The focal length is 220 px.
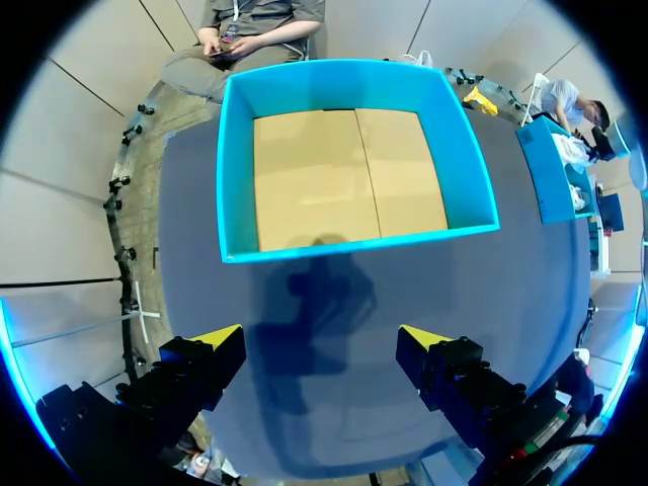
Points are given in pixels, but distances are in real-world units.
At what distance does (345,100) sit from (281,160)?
17.6 centimetres

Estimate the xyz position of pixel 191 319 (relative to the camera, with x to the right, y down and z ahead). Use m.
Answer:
(-0.262, 0.144, 0.356)

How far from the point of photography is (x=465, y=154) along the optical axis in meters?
0.267

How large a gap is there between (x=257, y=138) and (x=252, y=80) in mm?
126

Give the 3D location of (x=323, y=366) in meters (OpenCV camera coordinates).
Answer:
(0.002, 0.219, 0.355)

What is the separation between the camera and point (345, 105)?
0.361 metres

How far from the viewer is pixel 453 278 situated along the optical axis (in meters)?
0.365

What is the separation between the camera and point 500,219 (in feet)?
1.224

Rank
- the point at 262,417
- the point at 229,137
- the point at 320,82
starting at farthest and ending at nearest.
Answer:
the point at 262,417 > the point at 320,82 > the point at 229,137

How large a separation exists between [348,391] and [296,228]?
33.2 cm

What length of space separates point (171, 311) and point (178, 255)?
122 mm

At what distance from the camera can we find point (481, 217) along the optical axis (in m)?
0.262

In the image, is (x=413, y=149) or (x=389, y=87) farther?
(x=413, y=149)

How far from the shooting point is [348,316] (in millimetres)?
360

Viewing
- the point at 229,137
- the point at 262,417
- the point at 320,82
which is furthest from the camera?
the point at 262,417

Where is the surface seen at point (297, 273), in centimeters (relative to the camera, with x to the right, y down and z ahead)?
(-4.3, 4.4, 36.3)

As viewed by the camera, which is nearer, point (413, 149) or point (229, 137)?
point (229, 137)

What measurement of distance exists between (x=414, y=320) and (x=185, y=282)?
0.449 m

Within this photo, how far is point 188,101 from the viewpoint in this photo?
1.159 metres

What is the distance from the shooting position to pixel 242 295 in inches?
14.17

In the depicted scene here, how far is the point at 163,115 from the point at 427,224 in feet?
6.633

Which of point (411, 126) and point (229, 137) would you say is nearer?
point (229, 137)

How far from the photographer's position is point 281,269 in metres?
0.363
